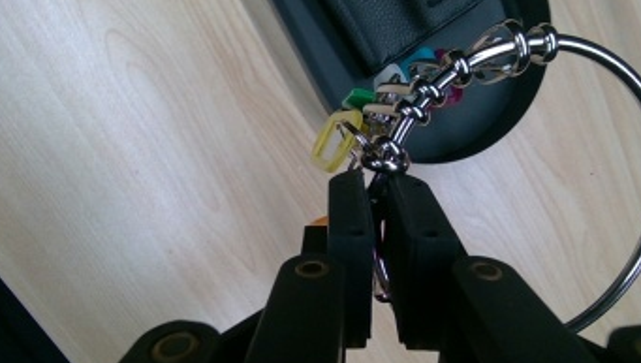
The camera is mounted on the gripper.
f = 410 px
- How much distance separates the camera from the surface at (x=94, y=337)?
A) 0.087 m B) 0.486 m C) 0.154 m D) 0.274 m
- D) 0.274 m
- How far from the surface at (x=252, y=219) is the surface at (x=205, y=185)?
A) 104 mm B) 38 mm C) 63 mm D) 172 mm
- B) 38 mm
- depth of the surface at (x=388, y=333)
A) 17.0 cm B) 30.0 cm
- B) 30.0 cm
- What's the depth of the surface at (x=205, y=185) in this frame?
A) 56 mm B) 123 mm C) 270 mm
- C) 270 mm
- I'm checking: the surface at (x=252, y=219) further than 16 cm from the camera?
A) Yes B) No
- A) Yes
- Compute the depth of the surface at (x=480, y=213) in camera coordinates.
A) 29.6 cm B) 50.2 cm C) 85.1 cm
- A) 29.6 cm
